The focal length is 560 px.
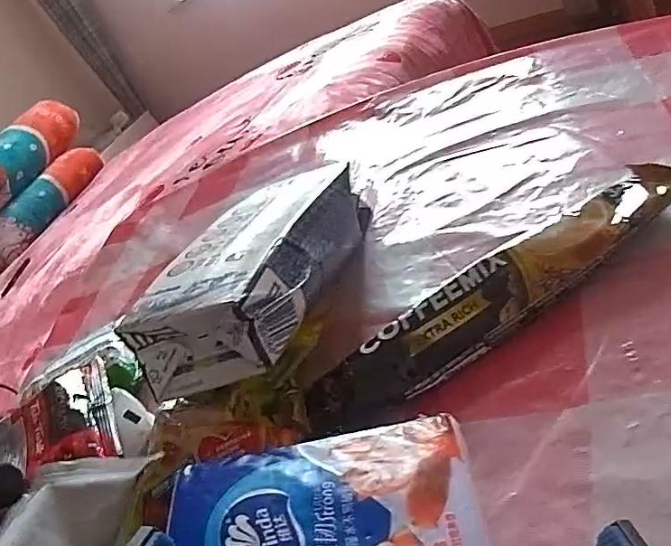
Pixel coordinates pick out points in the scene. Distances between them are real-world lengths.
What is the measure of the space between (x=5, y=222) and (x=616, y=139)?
201.7 cm

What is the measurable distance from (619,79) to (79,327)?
0.387 meters

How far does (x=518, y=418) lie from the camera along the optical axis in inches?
5.69

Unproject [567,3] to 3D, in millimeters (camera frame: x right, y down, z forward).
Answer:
(943, -1214, 2061)

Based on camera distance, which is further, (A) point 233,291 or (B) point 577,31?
(B) point 577,31

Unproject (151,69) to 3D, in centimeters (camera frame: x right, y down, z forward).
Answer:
(-102.4, -115.9, 284.0)

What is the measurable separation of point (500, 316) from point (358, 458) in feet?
0.228

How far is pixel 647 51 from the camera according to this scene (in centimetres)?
26.6

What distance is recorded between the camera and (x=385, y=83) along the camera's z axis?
2.892 ft

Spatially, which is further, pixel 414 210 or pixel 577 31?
pixel 577 31

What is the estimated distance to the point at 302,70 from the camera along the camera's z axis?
4.074 ft

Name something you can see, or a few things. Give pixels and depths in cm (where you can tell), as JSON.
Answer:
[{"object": "pink bed", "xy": [243, 117]}, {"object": "dark blue-and-white carton", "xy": [252, 288], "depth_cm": 17.1}, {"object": "black-and-gold coffee mix sachet", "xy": [478, 306], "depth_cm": 17.1}]

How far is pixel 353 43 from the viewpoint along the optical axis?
1.193 m

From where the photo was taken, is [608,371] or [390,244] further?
[390,244]

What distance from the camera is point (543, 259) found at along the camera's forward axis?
0.169 metres

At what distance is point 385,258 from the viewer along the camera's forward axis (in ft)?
0.776

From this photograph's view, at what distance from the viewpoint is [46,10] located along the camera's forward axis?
2.547m

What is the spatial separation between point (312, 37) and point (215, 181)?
2.378 metres
